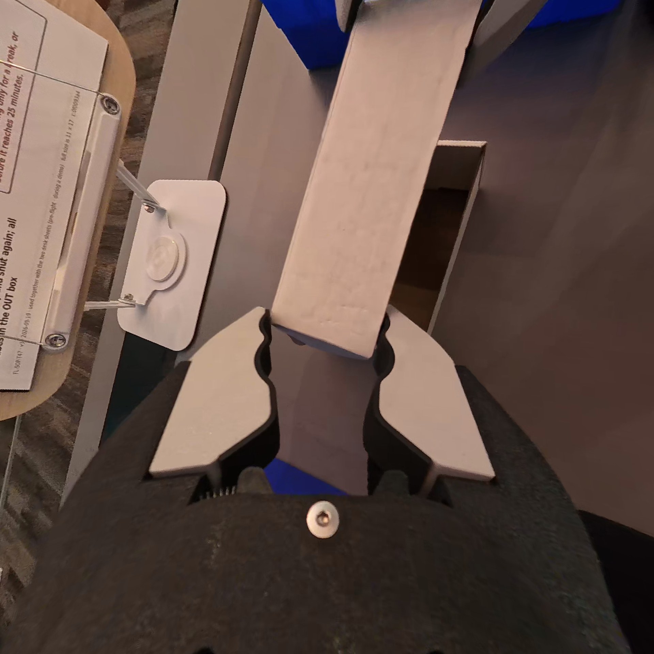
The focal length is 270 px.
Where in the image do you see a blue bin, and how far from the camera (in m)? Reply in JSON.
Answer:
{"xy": [311, 35], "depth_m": 0.268}

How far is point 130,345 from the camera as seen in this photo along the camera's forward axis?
0.402m

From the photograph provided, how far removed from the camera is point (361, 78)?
4.67 inches

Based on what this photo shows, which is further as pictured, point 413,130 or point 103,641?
point 413,130

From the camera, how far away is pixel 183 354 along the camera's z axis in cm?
35.8

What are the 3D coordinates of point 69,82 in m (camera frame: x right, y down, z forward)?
(-0.193, -0.183, 0.205)

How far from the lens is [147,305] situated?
0.389m

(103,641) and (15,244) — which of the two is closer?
(103,641)

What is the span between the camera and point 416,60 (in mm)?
113

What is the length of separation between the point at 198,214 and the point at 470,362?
363mm

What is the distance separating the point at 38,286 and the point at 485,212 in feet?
1.189

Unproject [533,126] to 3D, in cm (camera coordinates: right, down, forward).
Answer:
(16.5, -16.0, 21.8)

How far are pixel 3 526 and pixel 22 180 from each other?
10.745 feet

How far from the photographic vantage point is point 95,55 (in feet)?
0.693

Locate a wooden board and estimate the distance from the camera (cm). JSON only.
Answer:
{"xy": [120, 46], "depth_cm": 22.5}

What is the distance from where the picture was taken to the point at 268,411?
0.242ft

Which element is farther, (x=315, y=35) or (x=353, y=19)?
(x=315, y=35)

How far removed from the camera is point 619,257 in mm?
192

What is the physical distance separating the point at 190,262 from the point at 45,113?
177 mm
